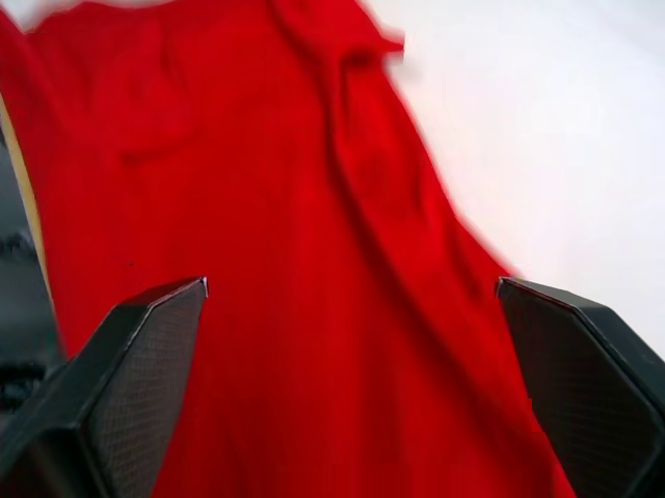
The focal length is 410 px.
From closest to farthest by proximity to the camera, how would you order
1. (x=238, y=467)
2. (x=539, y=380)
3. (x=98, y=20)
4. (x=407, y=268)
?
1. (x=539, y=380)
2. (x=238, y=467)
3. (x=407, y=268)
4. (x=98, y=20)

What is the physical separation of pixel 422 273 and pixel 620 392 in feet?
0.404

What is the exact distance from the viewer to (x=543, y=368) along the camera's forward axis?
0.081 m

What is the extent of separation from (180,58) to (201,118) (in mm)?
56

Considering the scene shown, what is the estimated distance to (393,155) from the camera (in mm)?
225

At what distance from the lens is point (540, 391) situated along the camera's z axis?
0.267 ft

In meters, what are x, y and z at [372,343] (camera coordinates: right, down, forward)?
(0.017, 0.041, 0.172)

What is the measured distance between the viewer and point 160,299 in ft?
0.251

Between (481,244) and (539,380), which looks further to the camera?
(481,244)

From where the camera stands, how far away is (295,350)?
16.4 centimetres

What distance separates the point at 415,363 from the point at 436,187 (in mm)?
93

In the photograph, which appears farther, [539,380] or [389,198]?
[389,198]

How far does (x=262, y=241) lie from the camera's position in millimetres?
199

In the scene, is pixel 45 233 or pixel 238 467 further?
pixel 45 233

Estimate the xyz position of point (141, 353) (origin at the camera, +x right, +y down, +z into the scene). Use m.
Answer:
(-0.032, 0.018, 0.067)

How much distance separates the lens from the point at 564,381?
0.239 feet

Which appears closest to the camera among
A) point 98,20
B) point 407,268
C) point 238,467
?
point 238,467

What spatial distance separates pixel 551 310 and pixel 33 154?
10.00 inches

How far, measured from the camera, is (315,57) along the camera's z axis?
263 millimetres

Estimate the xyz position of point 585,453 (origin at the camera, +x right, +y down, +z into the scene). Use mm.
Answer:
(42, 35, 67)

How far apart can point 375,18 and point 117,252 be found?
0.239 meters

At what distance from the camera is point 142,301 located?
7.5cm

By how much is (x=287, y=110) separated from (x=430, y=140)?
0.089 meters
